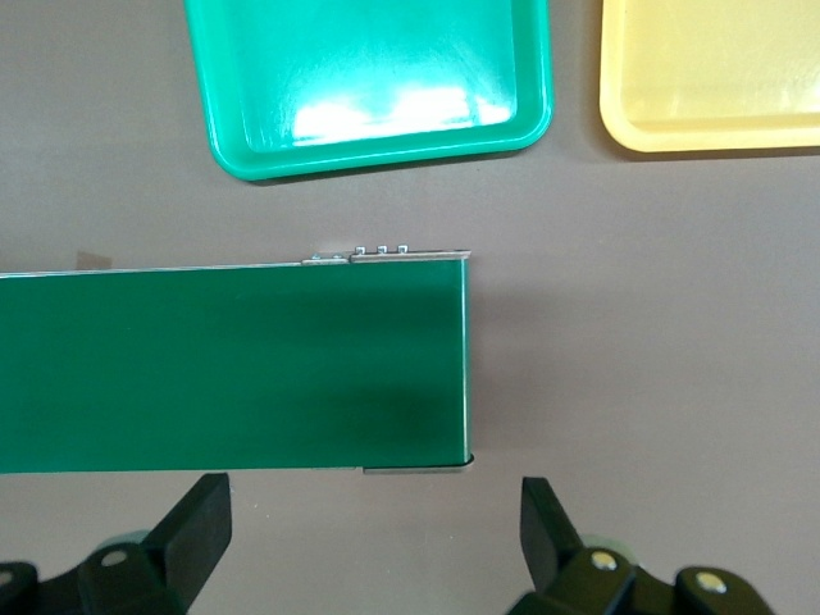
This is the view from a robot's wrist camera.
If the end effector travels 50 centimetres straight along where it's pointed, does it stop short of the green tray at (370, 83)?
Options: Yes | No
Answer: No
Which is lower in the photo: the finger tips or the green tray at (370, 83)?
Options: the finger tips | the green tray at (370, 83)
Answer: the finger tips
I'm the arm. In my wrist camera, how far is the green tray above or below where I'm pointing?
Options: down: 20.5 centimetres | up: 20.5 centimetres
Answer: up: 20.5 centimetres
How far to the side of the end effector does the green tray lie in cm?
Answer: left: 1.9 centimetres
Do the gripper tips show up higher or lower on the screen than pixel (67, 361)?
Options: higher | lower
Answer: lower
